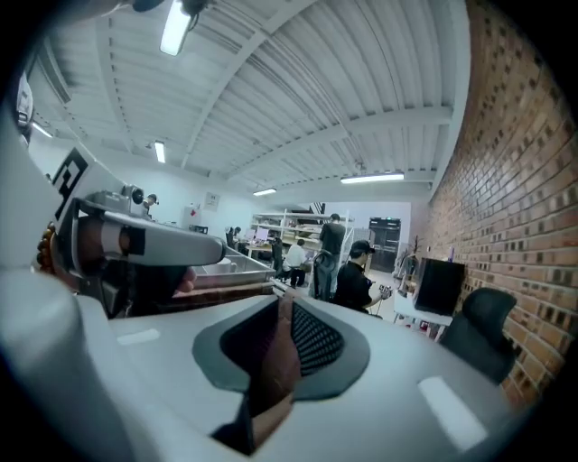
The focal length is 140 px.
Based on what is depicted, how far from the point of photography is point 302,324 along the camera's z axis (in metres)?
0.086

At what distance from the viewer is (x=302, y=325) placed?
0.286 ft

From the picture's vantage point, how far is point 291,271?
8.792 feet
